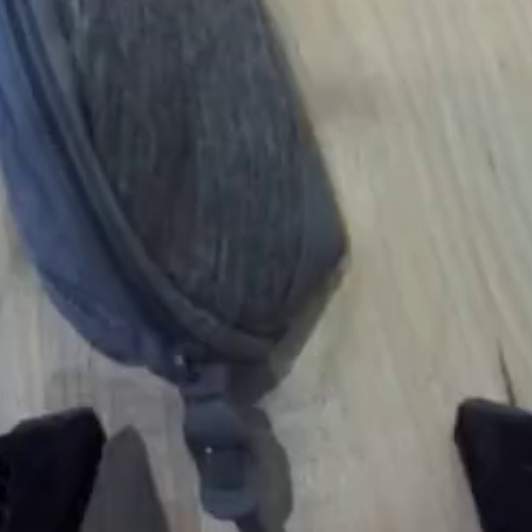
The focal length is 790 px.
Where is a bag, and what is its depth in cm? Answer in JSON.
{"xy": [169, 166], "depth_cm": 16.8}
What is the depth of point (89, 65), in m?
0.156
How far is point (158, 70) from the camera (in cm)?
16.8
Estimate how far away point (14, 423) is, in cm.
23.6
